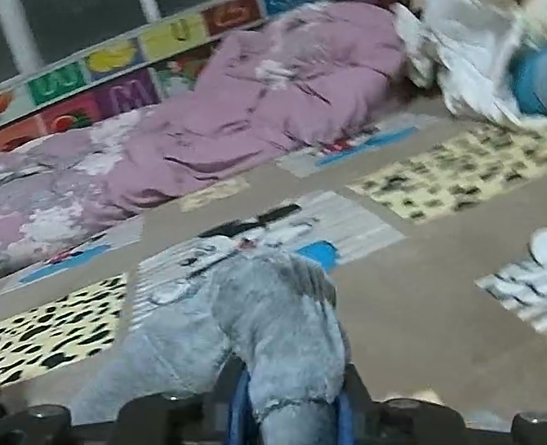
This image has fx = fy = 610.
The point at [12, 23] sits 1525mm from the camera.
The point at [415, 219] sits 626mm from the camera.
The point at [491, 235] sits 516mm from the camera.
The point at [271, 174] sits 1136mm from the camera.
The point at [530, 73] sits 782mm from the camera.
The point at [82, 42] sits 1563mm from the camera.
